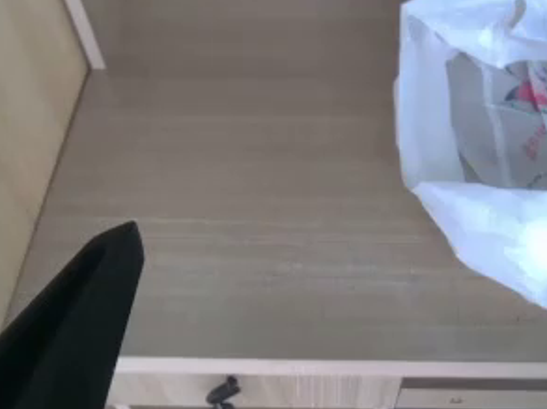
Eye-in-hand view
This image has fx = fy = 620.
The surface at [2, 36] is one hundred twenty-six millimetres above the table.
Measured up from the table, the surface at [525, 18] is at ninety-two millimetres.
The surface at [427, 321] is zero millimetres above the table.
